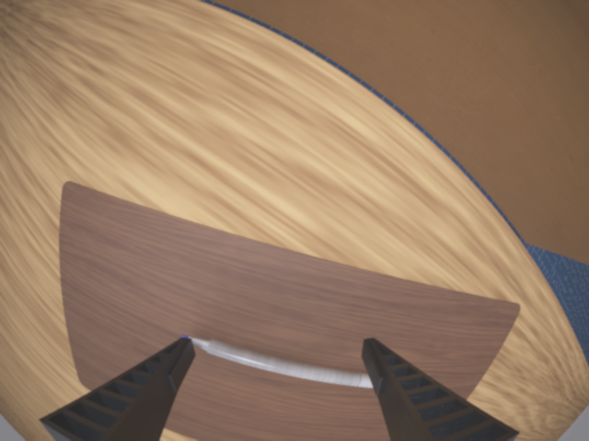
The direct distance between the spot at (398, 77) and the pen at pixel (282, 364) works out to 734 mm.
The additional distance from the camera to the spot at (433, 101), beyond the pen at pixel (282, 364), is 448 mm.
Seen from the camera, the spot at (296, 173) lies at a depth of 127 mm.
